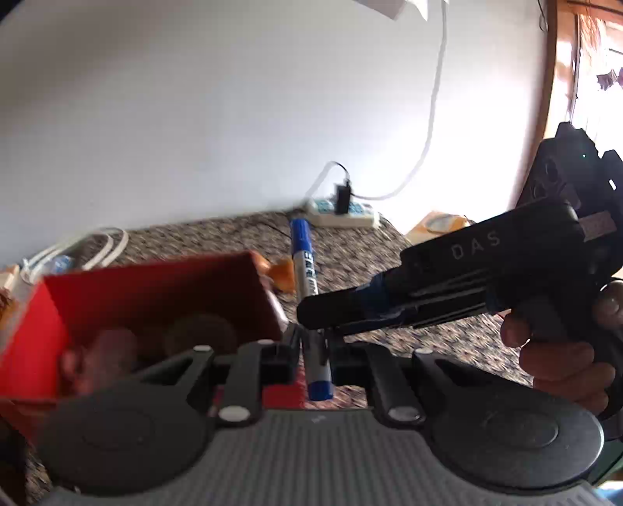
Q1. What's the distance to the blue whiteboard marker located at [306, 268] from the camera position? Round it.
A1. around 0.16 meters

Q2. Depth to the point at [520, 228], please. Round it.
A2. around 0.09 meters

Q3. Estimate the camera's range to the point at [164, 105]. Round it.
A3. around 0.51 meters

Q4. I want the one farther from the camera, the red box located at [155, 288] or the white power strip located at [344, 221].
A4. the white power strip

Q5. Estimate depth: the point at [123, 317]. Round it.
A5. around 0.30 meters

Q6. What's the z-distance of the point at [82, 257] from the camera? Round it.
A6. around 0.48 meters

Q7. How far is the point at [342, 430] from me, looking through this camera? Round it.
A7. around 0.06 meters

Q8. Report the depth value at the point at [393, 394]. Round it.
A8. around 0.07 meters

